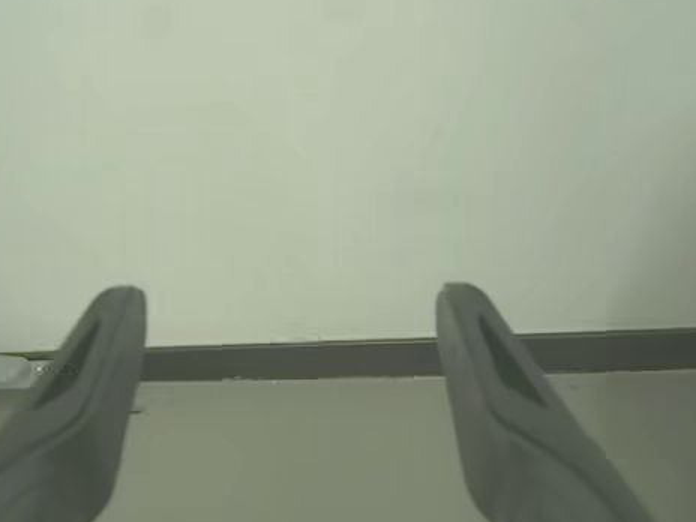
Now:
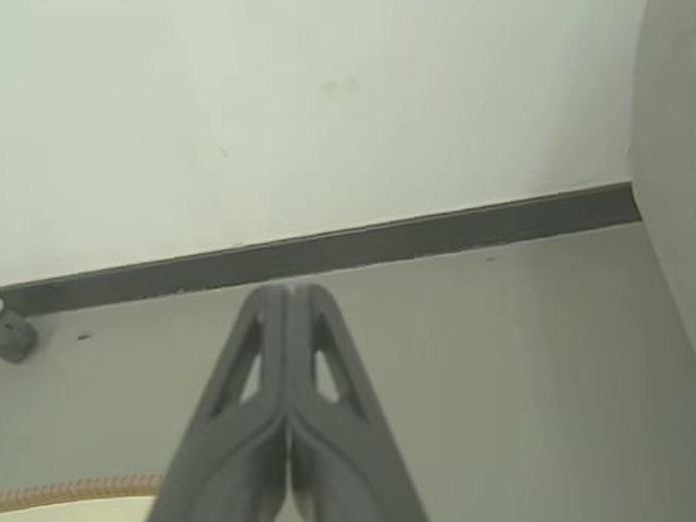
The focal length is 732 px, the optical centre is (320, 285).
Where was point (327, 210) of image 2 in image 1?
[395, 318]
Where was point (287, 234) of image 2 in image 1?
[351, 336]
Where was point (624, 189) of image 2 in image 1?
out of view
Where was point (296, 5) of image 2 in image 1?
[392, 124]
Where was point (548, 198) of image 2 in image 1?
[619, 333]
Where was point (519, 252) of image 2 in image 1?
[584, 383]
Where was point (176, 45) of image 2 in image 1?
[271, 148]
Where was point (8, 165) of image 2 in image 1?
[92, 238]
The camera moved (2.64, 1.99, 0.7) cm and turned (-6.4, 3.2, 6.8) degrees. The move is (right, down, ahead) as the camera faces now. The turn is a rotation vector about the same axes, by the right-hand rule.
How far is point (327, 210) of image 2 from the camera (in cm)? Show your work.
In image 1: (395, 318)
Lens distortion: small
Corrected for the turn = (395, 318) rotated by (6.4, -3.2, -6.8) degrees = (353, 230)
Parallax in x = 353 - 327 = 26 px
Pixels from centre = 353 - 320 = 33 px
Depth = (focal length * move right - pixels from centre * move ahead) / parallax = (732 * 2.64 - 33 * 0.7) / 26 = (1932.48 - 23.1) / 26 = 1909.38 / 26 = 73.4 cm
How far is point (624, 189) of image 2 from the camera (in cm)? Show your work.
In image 1: out of view, so can't triangulate
Depth by eye: about 68.9 cm
